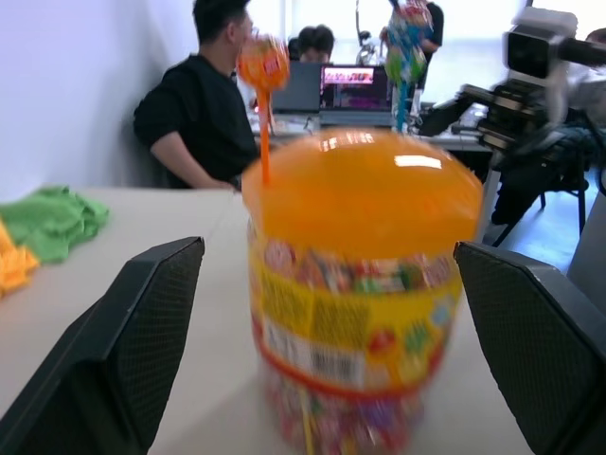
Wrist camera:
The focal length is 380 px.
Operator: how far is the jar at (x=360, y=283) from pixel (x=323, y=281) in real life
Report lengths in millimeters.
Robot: 18 millimetres
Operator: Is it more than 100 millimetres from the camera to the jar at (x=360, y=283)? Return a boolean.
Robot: true
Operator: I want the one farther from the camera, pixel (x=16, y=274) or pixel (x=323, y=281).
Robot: pixel (x=16, y=274)
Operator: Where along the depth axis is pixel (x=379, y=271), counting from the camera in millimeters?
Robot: 173 millimetres
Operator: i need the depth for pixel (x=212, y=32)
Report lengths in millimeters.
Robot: 1074 millimetres
